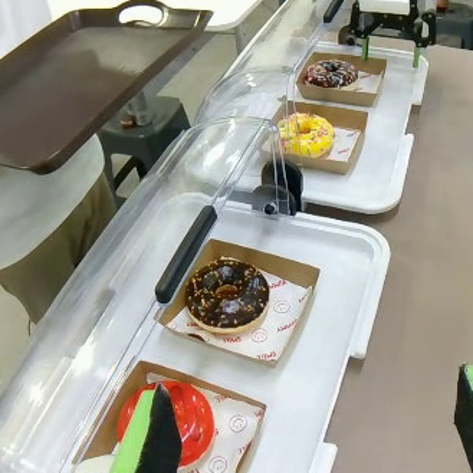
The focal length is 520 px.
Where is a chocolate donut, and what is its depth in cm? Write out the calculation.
Pixel: (227, 292)
Opposite edges: (186, 296), (268, 296)
Span in the image = 268 - 186 = 82 px
Physical span ~ 8.9 cm
Depth = focal length * physical span / span in the image = 520 * 8.9 / 82 = 56.4 cm
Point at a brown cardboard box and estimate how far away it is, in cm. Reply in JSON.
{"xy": [291, 271], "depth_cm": 59.4}
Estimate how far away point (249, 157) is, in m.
0.50
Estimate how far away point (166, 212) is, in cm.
44.0
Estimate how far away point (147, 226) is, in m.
0.43
